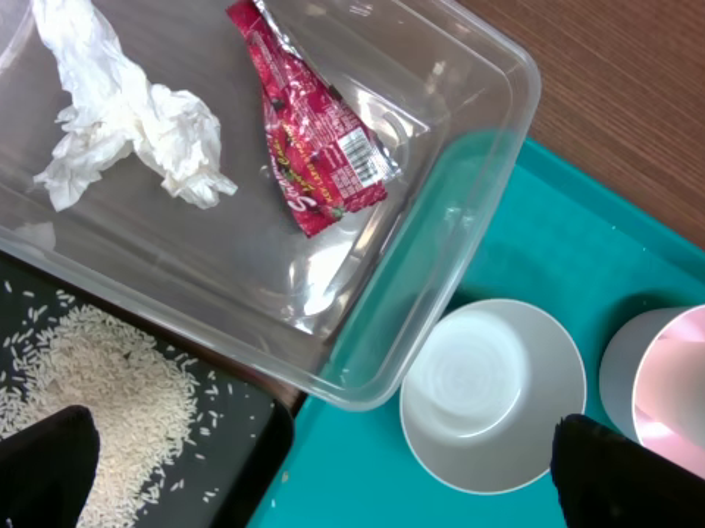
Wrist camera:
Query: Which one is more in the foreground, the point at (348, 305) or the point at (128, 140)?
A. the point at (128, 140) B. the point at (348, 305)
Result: A
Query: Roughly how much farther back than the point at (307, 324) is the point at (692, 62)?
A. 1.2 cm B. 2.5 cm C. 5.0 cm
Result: C
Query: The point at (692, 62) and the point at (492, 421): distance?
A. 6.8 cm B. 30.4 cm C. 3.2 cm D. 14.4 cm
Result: B
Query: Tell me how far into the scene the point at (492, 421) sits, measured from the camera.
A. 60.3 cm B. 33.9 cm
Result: B
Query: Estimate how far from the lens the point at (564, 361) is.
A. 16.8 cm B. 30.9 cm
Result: B
